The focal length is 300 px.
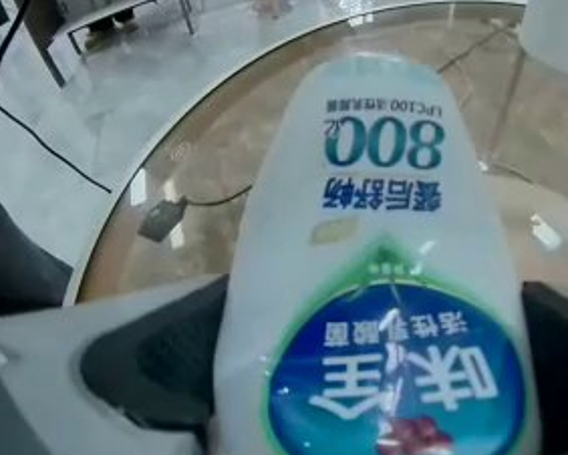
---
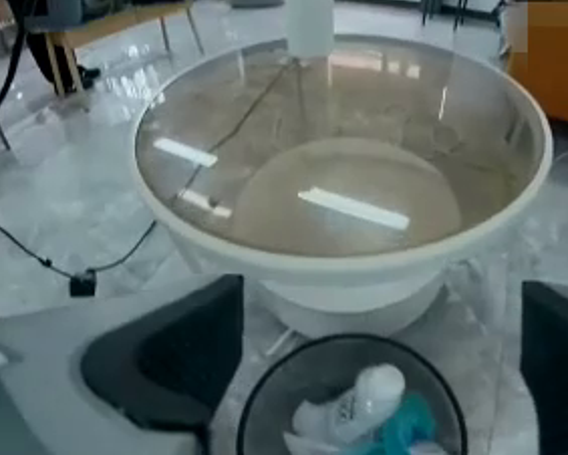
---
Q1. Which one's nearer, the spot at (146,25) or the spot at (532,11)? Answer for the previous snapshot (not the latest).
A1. the spot at (532,11)

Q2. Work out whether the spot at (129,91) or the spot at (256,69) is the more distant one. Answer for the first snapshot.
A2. the spot at (129,91)

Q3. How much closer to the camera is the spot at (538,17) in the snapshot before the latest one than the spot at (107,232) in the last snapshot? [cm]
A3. 81.9 centimeters

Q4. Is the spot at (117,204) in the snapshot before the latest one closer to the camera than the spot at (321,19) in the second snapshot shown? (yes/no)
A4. yes

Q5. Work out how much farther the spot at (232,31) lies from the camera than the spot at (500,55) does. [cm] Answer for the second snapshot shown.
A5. 73.6 centimeters

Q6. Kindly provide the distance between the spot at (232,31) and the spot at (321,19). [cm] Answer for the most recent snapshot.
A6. 243.4 centimeters

